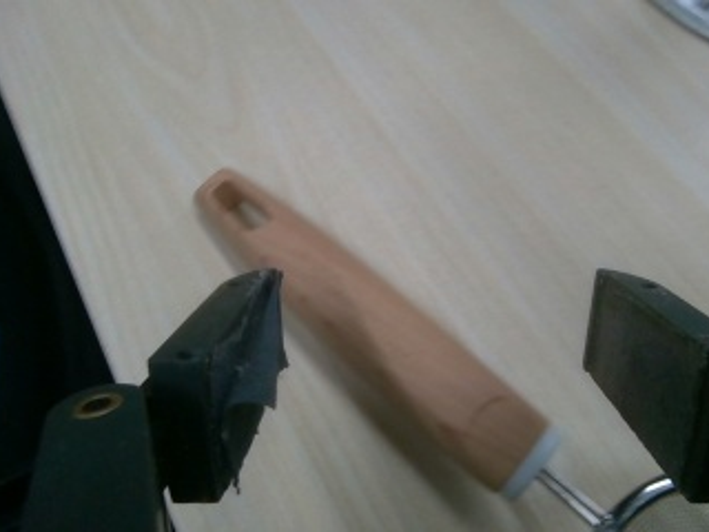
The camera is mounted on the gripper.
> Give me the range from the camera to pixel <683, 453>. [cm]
6.7 cm
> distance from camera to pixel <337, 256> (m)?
0.130 m
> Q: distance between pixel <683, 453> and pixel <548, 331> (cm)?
7.4 cm
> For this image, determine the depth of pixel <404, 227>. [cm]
15.6 cm
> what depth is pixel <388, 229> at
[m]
0.155 m
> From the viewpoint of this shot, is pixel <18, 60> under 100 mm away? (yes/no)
no
